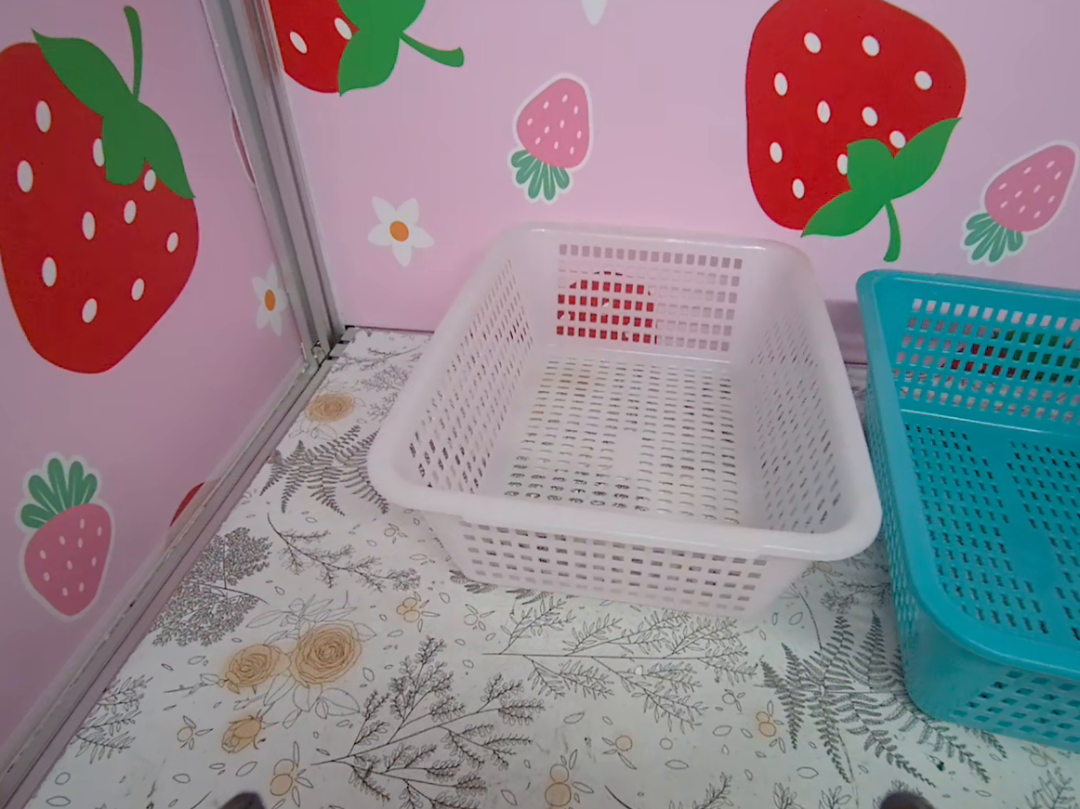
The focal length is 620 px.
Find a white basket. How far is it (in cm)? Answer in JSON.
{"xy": [621, 445], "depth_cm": 49.3}
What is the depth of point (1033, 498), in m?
0.466
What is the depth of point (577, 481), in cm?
46.5
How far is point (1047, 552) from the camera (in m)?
0.426
